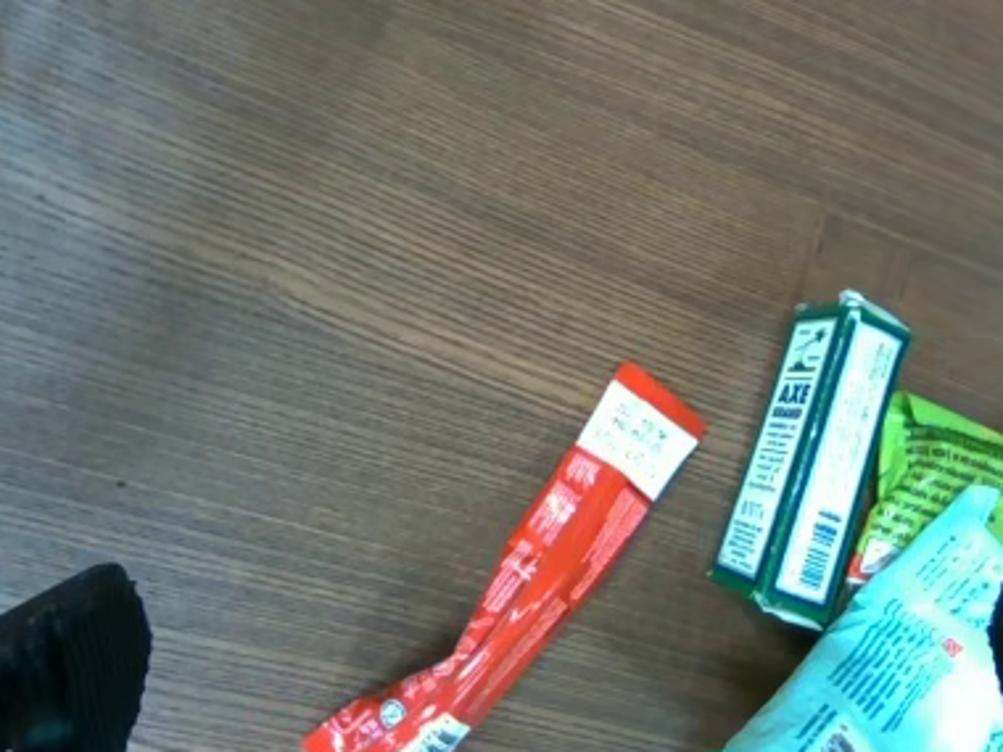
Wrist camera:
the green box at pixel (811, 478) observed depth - 252 millimetres.
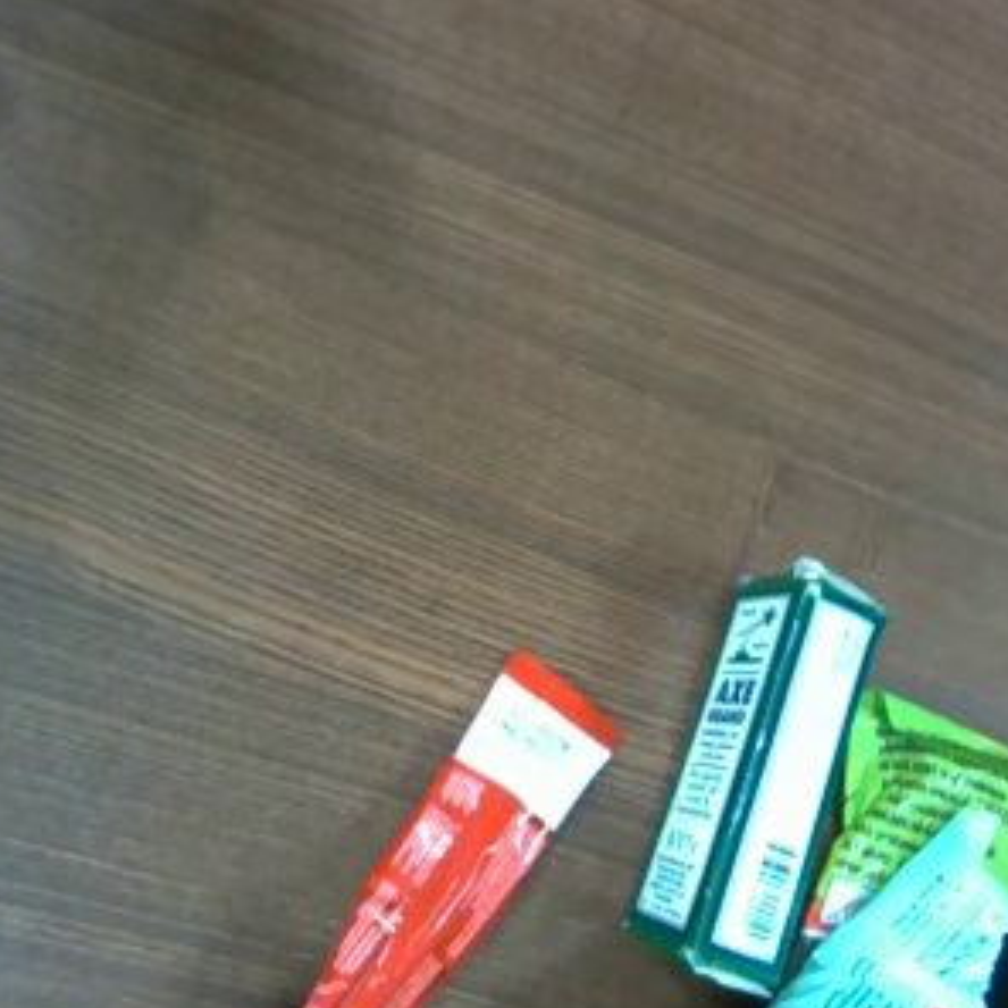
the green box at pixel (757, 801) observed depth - 252 millimetres.
